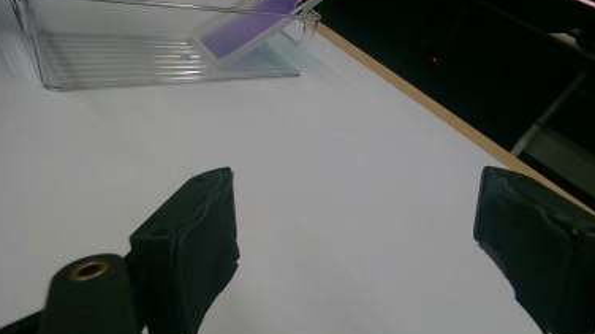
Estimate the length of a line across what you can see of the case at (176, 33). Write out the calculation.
Real size ≈ 25.4 cm
Endpoints: (26, 33), (312, 33)
Apparent size = 312 − 26 = 286 px
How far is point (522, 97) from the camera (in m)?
1.451
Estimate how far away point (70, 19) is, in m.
0.337
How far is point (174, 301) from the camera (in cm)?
6.4
